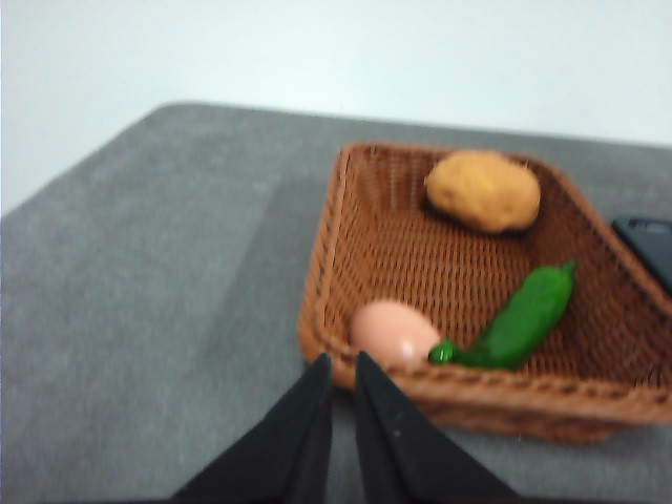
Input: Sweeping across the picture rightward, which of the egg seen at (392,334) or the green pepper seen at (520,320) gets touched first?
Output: the egg
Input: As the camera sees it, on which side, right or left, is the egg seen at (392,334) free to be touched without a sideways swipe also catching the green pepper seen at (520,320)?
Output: left
